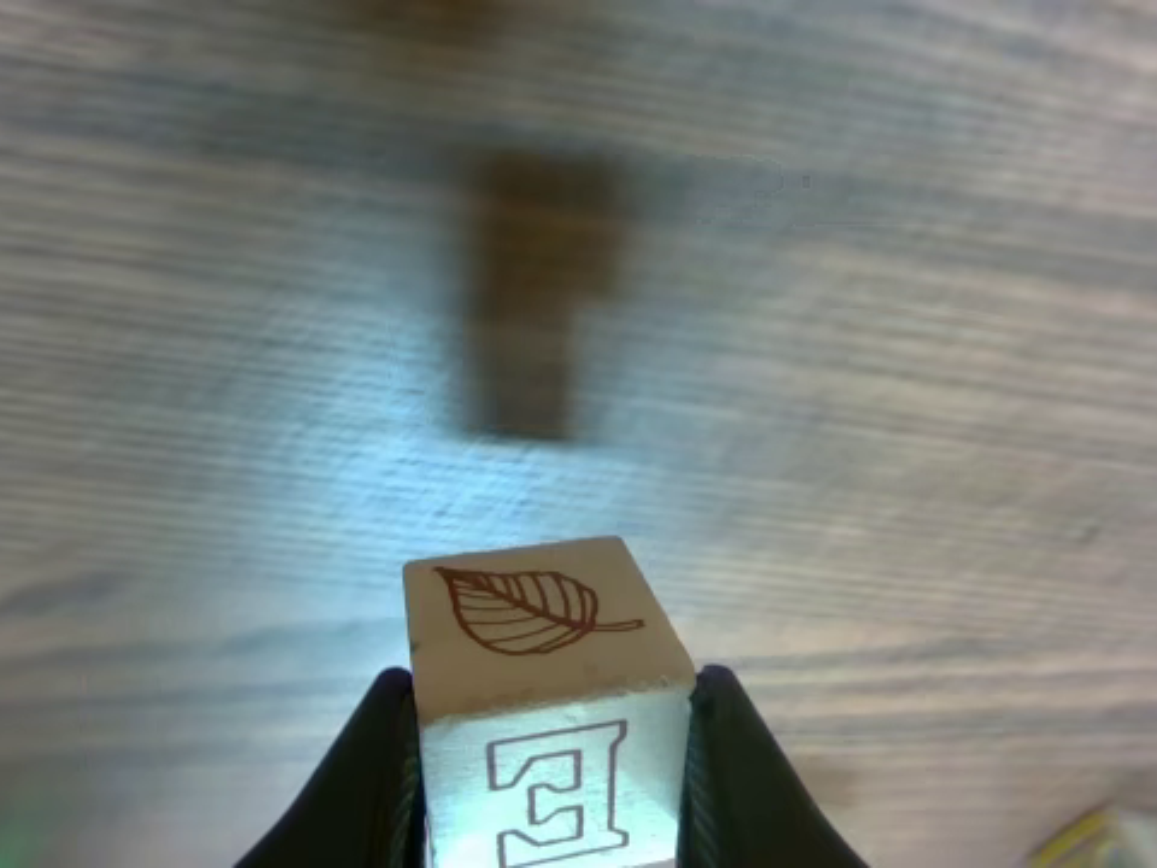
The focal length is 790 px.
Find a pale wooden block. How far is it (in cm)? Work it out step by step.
Location: (553, 671)
Edges: (420, 721), (687, 695)
Apparent span = sqrt((687 - 420)^2 + (721 - 695)^2) = 268 px
True span ≈ 2.8 cm
Distance from the camera = focal length * true span / apparent span = 790 * 2.8 / 268 = 8.3 cm
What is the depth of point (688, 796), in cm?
8.8
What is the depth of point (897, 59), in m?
0.10
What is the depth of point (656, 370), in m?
0.13
